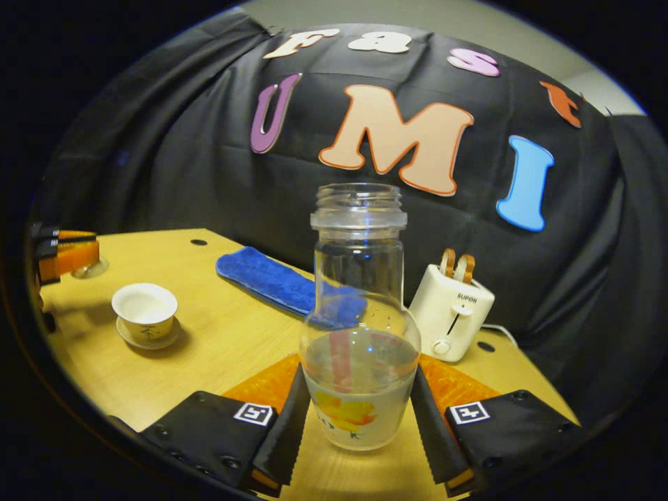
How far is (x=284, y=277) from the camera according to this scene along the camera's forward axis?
0.478 meters

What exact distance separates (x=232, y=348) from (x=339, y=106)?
0.723m

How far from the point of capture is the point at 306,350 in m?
0.099

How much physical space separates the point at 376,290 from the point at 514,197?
1.874 feet

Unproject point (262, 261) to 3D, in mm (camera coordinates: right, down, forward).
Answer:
(-192, 31, 577)

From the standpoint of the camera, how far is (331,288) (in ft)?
0.312

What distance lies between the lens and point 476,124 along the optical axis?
423mm

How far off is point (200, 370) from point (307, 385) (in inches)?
7.33

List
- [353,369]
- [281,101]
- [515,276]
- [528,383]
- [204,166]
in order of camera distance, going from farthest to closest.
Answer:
[204,166]
[281,101]
[515,276]
[528,383]
[353,369]

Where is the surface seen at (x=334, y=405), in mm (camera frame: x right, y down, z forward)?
(-3, 87, 87)

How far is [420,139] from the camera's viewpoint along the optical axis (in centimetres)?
48.7

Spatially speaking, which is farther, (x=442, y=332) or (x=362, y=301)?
(x=442, y=332)

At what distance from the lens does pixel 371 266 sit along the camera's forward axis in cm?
8.9

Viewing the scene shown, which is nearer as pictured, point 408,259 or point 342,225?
point 342,225

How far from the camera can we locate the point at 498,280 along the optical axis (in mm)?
460

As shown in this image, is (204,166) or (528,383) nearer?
(528,383)

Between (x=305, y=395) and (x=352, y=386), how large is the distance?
1.49 inches

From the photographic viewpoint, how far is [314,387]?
93 millimetres

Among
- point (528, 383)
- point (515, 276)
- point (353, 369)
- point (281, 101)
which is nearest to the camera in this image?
point (353, 369)

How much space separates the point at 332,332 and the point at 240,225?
772mm

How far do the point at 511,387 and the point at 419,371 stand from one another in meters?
0.355

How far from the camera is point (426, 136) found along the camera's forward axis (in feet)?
1.575

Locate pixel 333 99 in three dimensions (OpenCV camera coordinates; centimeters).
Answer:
(-2.1, -54.1, 55.4)
